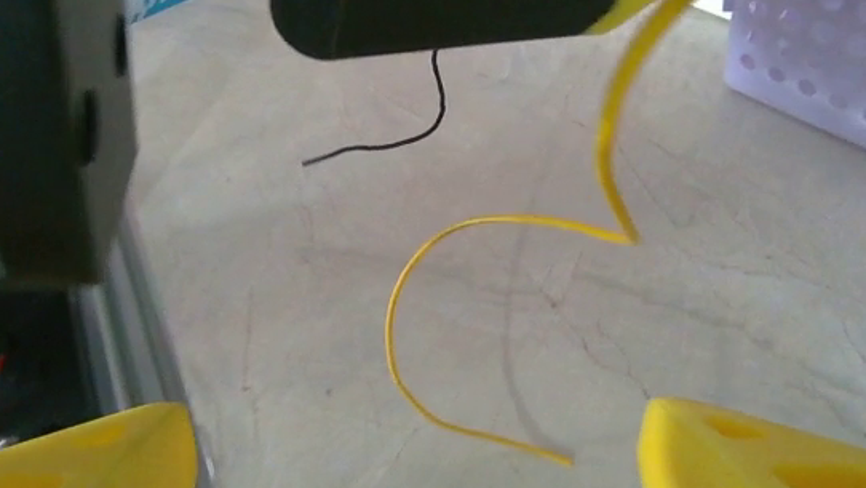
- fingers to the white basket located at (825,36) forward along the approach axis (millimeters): 193
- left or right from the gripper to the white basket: right
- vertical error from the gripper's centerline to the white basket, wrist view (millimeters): 19 up
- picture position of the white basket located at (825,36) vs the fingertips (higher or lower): higher
